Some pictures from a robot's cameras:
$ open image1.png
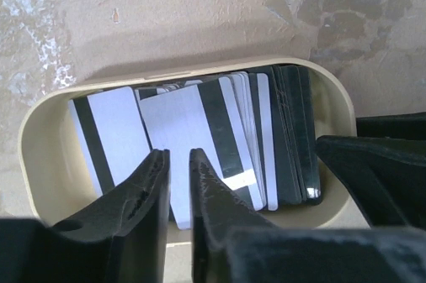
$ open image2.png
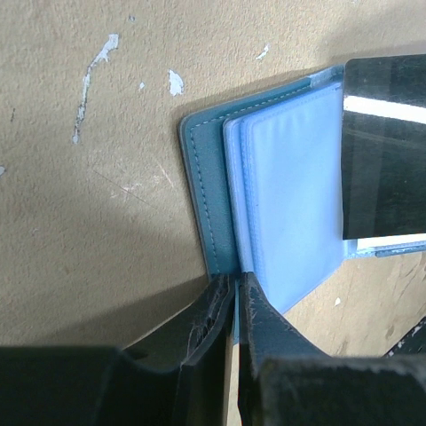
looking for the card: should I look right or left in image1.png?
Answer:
left
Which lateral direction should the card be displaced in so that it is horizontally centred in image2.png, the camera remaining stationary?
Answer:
left
